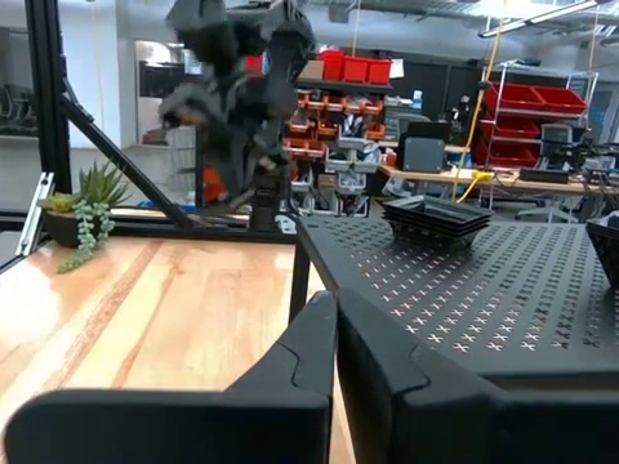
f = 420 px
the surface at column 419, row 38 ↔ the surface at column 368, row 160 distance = 225 centimeters
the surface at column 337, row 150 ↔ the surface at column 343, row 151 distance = 4 centimeters
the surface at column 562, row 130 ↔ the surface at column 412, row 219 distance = 389 centimeters
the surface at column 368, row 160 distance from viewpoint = 229 centimeters
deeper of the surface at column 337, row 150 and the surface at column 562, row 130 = the surface at column 562, row 130
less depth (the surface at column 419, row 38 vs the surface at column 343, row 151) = the surface at column 343, row 151
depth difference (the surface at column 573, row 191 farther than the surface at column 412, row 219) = 196 centimeters
